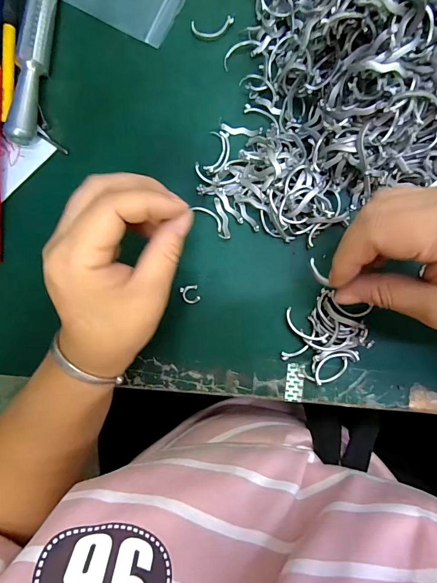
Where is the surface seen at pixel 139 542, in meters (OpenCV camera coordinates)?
(-0.036, 0.113, 0.152)

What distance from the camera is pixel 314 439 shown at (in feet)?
0.93

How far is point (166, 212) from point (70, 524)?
154 mm

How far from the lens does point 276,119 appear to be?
25.8 cm

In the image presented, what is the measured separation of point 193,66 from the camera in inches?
10.64

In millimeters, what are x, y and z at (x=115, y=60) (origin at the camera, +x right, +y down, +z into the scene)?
(-84, -189, 278)

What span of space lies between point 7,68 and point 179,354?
26.8 cm

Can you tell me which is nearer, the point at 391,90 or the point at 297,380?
the point at 391,90

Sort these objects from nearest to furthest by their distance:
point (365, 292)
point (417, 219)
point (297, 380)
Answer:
point (417, 219) < point (365, 292) < point (297, 380)

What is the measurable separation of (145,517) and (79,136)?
0.27 metres

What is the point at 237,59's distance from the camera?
26.3cm

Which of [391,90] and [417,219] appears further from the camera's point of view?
[391,90]

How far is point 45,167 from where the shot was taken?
0.28 meters

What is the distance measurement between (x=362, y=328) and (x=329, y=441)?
4.08 inches

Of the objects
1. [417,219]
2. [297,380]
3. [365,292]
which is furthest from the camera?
[297,380]

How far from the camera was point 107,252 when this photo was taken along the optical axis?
17.0 centimetres

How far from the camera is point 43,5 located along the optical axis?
0.27m

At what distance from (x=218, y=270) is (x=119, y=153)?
127 millimetres

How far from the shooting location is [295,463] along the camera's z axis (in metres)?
0.22

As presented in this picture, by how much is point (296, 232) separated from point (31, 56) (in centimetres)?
24.4

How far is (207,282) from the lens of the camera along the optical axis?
262 millimetres

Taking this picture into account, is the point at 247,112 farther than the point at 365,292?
Yes

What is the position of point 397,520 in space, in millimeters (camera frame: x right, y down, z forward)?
(97, 123, 183)
